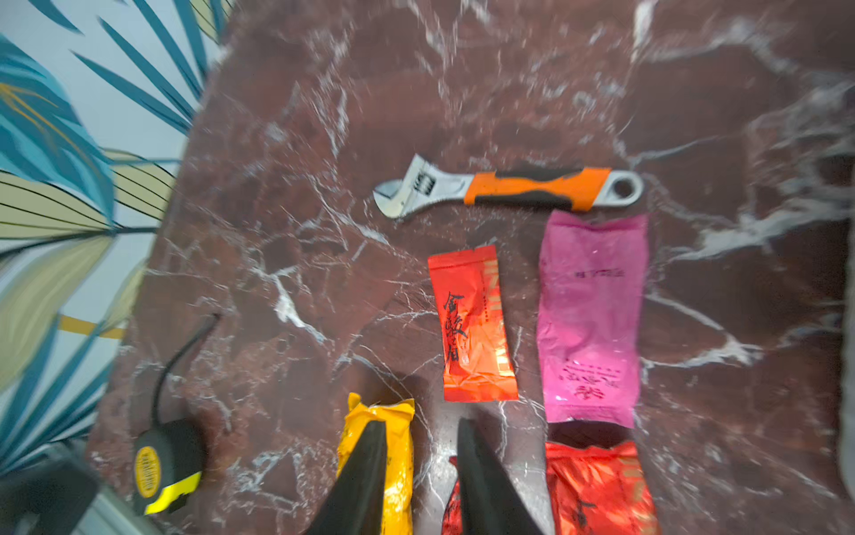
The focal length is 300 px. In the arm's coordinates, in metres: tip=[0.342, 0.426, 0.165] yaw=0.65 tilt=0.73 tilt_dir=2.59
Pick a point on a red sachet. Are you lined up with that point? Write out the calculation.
Red sachet: at (479, 377)
Spot straight below the gripper: (478, 376)
Gap right in the picture ≈ 0.001 m
Gap up in the picture ≈ -0.001 m
Picture right, in the arm's axes = (cos(yaw), sin(yaw)) = (cos(0.65), sin(0.65)) = (0.796, 0.605)
Picture up, in the arm's axes = (-sin(yaw), cos(yaw)) = (-0.605, 0.796)
Move = gap right × picture right + gap up × picture up = 0.001 × (0.796, 0.605) + (-0.001) × (-0.605, 0.796) = (0.001, 0.000) m
Goal = tip + move = (0.342, 0.426) + (0.001, 0.000) = (0.343, 0.426) m
Distance to move = √(0.001² + 0.000²) = 0.001 m
Lined up (within 0.02 m)? 0.001 < 0.02, so yes
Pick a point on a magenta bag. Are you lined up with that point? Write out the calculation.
Magenta bag: at (592, 259)
Spot straight below the gripper: (478, 376)
Gap right in the picture ≈ 0.075 m
Gap up in the picture ≈ 0.071 m
Picture right, in the arm's axes = (cos(yaw), sin(yaw)) = (cos(0.65), sin(0.65)) = (0.796, 0.605)
Picture up, in the arm's axes = (-sin(yaw), cos(yaw)) = (-0.605, 0.796)
Move = gap right × picture right + gap up × picture up = 0.075 × (0.796, 0.605) + 0.071 × (-0.605, 0.796) = (0.017, 0.102) m
Goal = tip + move = (0.342, 0.426) + (0.017, 0.102) = (0.359, 0.528) m
Distance to move = √(0.017² + 0.102²) = 0.103 m
Lined up (within 0.02 m)? 0.103 ≥ 0.02, so no
